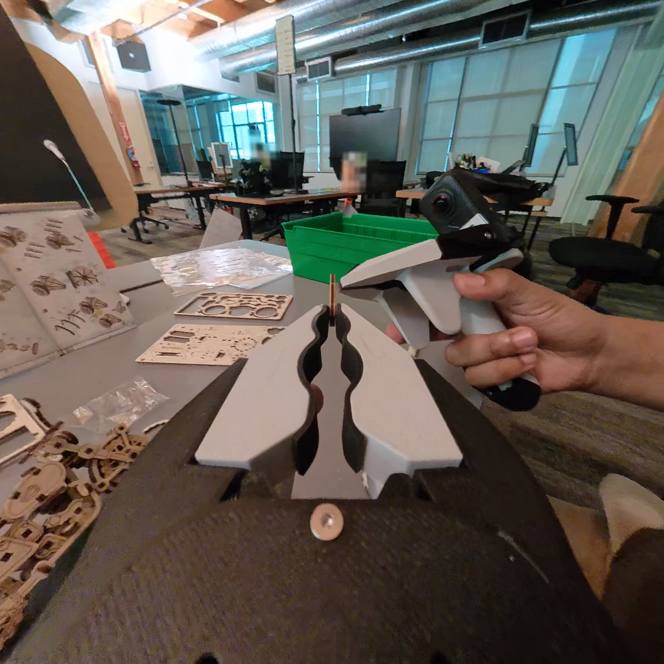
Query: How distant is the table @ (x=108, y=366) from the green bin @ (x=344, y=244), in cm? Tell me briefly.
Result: The segment joining the green bin @ (x=344, y=244) and the table @ (x=108, y=366) has a length of 36.9 cm.
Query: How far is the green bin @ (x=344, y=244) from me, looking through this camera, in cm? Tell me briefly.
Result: The green bin @ (x=344, y=244) sits 47.3 cm from the camera.
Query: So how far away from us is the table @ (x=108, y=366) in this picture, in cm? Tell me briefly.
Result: The table @ (x=108, y=366) sits 31.5 cm from the camera.
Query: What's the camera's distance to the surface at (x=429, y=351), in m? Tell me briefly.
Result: Along the camera's viewing axis, the surface at (x=429, y=351) is 0.346 m out.
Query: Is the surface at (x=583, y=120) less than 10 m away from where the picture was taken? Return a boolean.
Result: True
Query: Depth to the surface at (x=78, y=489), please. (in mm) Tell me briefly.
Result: The distance from the camera to the surface at (x=78, y=489) is 163 mm.
